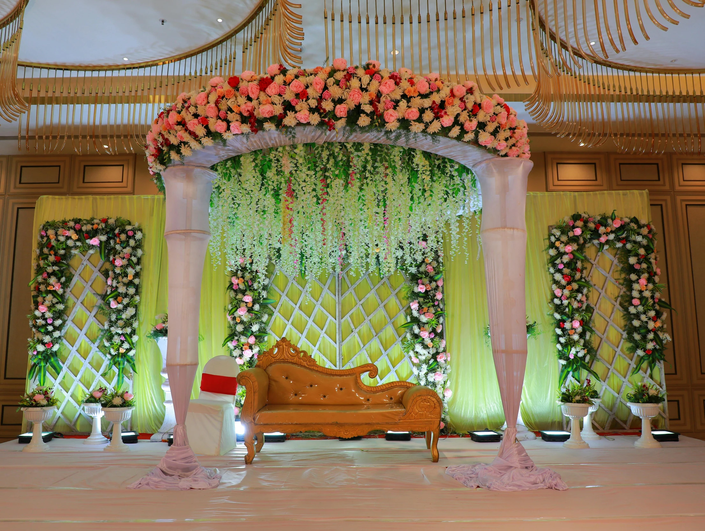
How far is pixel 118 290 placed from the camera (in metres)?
5.65

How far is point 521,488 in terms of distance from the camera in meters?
3.04

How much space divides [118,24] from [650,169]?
5.68 m

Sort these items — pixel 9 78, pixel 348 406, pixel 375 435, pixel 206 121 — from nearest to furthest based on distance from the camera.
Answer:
pixel 206 121 < pixel 9 78 < pixel 348 406 < pixel 375 435

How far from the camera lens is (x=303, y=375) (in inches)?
187

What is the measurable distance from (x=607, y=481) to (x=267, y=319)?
11.6 feet

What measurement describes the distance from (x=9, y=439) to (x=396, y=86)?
18.3 ft

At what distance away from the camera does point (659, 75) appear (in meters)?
4.91

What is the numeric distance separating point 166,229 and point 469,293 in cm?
355

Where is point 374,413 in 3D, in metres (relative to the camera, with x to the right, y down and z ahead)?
(0.17, 1.15, 4.10)

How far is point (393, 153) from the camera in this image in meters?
3.30

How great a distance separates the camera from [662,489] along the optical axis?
3.21 metres

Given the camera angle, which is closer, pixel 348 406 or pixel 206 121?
pixel 206 121

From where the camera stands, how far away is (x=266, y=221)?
3.61 meters

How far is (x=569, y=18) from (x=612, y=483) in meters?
3.29

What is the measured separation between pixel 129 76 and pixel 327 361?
3.42 m

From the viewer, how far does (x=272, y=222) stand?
363 cm

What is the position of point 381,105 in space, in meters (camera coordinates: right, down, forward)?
(0.16, -0.88, 2.91)

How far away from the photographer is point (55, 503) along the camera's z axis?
2977 millimetres

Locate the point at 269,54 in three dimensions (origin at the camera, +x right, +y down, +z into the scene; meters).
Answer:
(-0.57, -1.46, 3.64)

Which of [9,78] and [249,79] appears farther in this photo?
[9,78]

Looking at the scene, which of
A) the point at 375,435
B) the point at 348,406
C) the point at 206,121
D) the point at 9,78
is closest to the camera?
the point at 206,121
